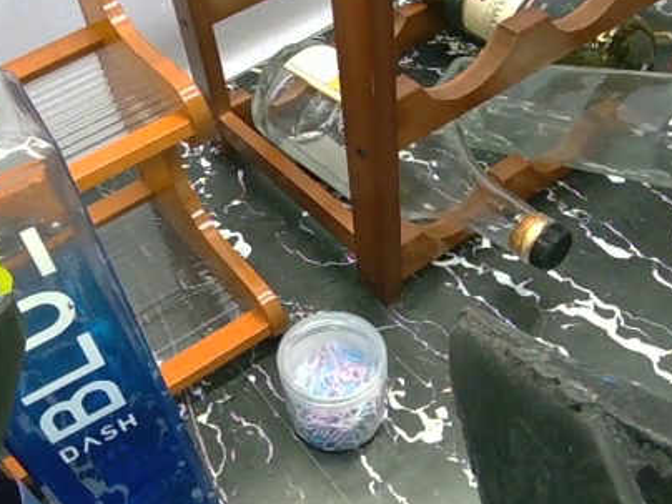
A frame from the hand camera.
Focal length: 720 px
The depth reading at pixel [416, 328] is four hundred sixty-seven millimetres.
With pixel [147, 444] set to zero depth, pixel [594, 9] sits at one hundred eighty millimetres.
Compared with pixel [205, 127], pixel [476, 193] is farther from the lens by eighty-eight millimetres.
